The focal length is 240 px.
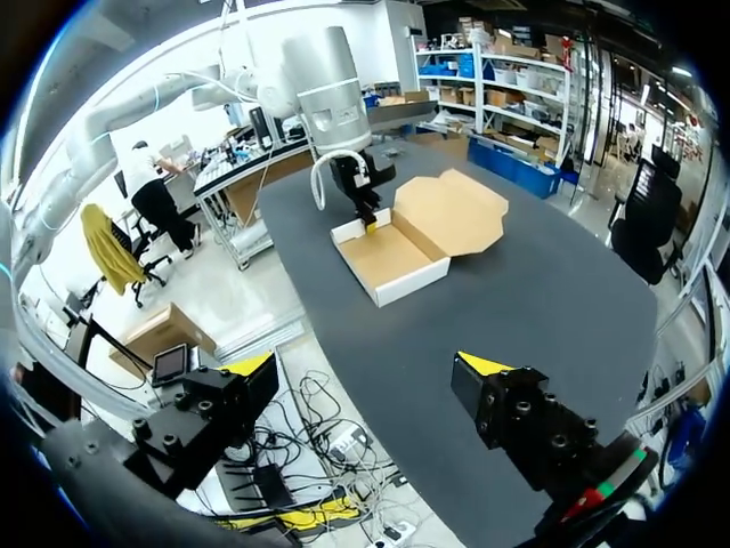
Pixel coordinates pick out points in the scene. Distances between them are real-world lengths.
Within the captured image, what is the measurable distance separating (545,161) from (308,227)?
2.725m

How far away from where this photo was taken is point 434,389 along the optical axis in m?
0.283

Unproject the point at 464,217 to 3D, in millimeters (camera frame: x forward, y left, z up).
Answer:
(422, -185, 109)

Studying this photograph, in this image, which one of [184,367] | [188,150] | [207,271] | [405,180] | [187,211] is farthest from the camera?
[187,211]

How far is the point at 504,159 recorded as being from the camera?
2028mm

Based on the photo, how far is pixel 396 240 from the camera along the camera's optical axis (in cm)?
49.2

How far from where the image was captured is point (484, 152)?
2.227 metres

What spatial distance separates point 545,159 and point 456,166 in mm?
2205

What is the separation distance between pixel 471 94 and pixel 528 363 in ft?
10.971

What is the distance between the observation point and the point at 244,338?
124.9 cm

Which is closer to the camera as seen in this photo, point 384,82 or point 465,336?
point 465,336

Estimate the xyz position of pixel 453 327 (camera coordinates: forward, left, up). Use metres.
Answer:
(0.342, -0.130, -0.079)

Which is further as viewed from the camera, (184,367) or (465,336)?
(184,367)

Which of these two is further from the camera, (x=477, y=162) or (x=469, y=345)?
(x=477, y=162)

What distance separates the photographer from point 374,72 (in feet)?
8.923

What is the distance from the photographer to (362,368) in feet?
1.050

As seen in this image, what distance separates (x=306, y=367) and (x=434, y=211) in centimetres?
97.8

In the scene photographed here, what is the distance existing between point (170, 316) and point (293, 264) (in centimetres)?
93.5

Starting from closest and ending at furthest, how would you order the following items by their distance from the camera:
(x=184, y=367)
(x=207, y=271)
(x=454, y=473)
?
(x=454, y=473), (x=184, y=367), (x=207, y=271)

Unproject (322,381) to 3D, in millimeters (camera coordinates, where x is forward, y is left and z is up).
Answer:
(1046, 215, -508)

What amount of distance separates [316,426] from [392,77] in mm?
4292

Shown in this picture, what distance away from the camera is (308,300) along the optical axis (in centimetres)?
41.6

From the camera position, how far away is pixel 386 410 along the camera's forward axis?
27.4 centimetres
